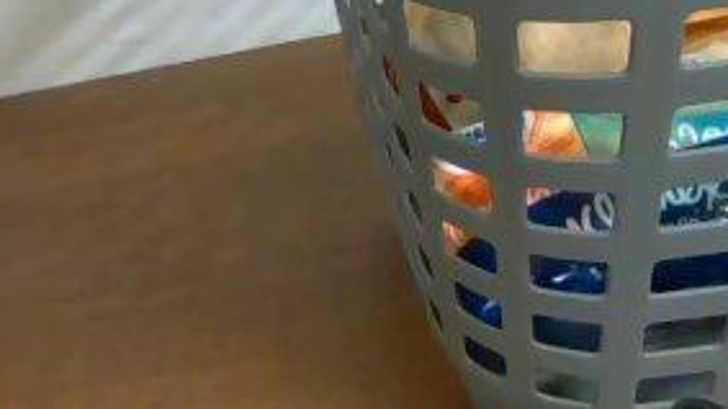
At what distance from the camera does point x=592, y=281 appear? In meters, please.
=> 0.248
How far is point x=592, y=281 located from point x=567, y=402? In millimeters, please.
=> 44
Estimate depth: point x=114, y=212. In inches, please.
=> 17.7
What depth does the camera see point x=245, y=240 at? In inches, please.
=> 16.5
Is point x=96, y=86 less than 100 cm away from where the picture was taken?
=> Yes.
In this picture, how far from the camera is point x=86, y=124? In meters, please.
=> 0.540
